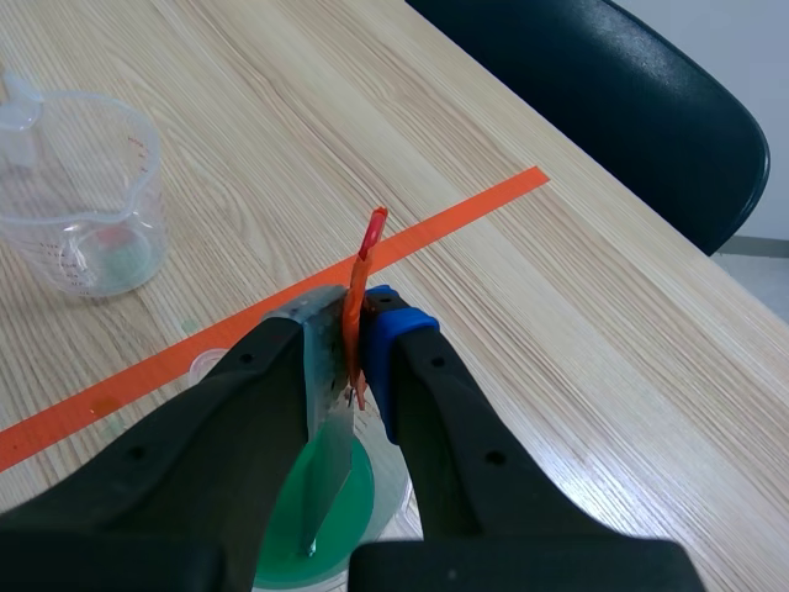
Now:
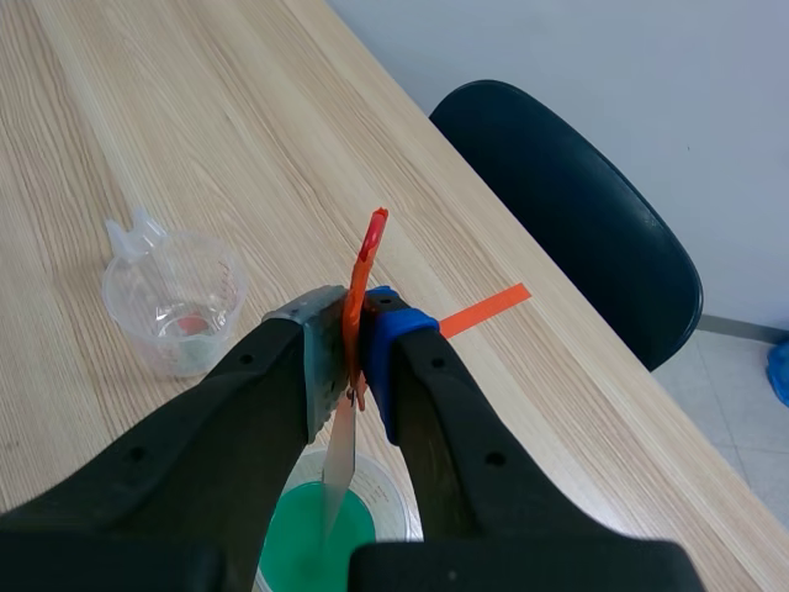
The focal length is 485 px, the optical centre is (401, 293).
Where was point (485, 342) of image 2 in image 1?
[498, 233]
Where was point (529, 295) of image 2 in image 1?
[547, 179]
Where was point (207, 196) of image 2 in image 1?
[132, 93]
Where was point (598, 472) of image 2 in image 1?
[662, 377]
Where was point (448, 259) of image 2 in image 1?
[442, 145]
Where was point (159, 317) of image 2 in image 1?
[69, 228]
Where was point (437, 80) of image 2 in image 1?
out of view
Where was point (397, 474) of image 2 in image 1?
hidden
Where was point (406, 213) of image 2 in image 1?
[385, 99]
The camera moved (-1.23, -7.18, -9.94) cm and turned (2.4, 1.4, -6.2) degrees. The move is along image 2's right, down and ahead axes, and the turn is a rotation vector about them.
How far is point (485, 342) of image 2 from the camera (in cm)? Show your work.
Same point in image 1: (498, 233)
Lens distortion: small
Without the rotation = (498, 233) rotated by (-2.4, -1.4, 6.2) degrees = (490, 264)
Disparity in y = 264 - 342 = -78 px
Pixels from centre = 264 - 293 = -29 px
Depth = (focal length * move down - pixels from centre * move ahead) / disparity = (485 * (-7.18) - (-29) * (-9.94)) / (-78) = (-3482.3 - 288.26) / (-78) = -3770.56 / (-78) = 48.3 cm
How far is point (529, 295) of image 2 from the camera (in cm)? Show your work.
Same point in image 1: (547, 179)
Lens distortion: small
Without the rotation = (547, 179) rotated by (-2.4, -1.4, 6.2) degrees = (543, 216)
Disparity in y = 216 - 295 = -79 px
Pixels from centre = 216 - 293 = -77 px
Depth = (focal length * move down - pixels from centre * move ahead) / disparity = (485 * (-7.18) - (-77) * (-9.94)) / (-79) = (-3482.3 - 765.38) / (-79) = -4247.68 / (-79) = 53.8 cm
